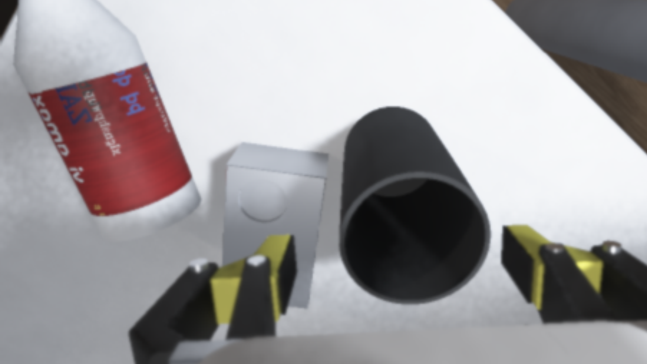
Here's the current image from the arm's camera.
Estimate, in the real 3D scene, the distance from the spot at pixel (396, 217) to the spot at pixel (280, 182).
68 mm.

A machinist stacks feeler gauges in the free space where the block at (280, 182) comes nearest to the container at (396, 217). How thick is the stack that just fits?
9 mm.

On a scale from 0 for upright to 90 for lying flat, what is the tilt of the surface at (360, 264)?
0 deg.

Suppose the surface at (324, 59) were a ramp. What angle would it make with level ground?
0 deg.

